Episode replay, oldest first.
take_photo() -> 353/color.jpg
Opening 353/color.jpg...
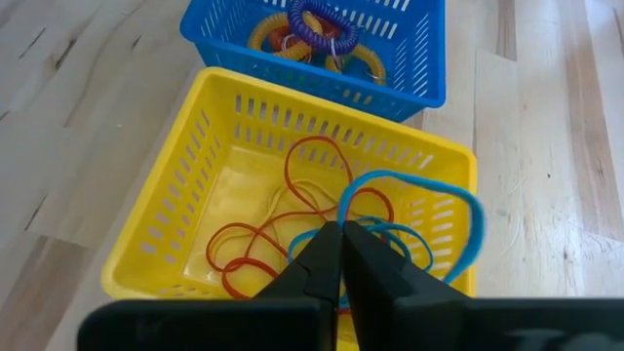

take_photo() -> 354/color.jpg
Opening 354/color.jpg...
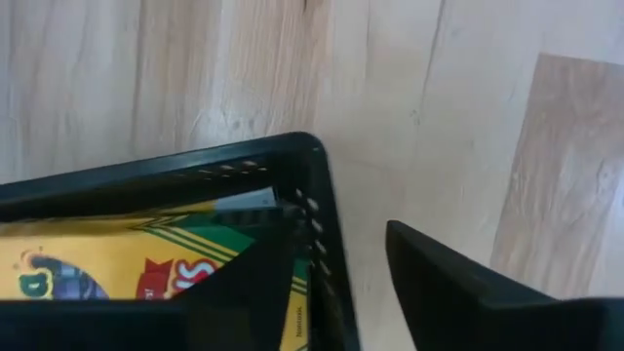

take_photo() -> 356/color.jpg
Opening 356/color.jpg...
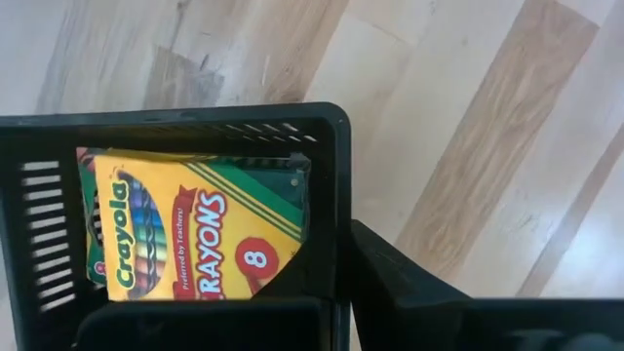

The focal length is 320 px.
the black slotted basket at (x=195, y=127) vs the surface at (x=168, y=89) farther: the surface at (x=168, y=89)
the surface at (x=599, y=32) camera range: 176 mm
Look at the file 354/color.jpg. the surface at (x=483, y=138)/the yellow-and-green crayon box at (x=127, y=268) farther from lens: the surface at (x=483, y=138)
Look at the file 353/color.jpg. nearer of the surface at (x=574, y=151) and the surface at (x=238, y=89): the surface at (x=238, y=89)
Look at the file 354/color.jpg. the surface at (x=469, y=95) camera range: 129 mm
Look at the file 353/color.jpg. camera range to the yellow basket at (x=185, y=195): 162 mm
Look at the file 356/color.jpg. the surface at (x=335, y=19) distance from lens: 169 mm
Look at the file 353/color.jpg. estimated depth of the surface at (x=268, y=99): 168 mm
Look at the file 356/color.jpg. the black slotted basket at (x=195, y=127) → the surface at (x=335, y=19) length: 98 mm
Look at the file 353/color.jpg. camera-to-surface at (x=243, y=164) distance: 202 mm
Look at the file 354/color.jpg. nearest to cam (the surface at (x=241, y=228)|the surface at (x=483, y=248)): the surface at (x=241, y=228)
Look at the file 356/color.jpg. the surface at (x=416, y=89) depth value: 177 mm
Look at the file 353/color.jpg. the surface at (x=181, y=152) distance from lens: 149 mm
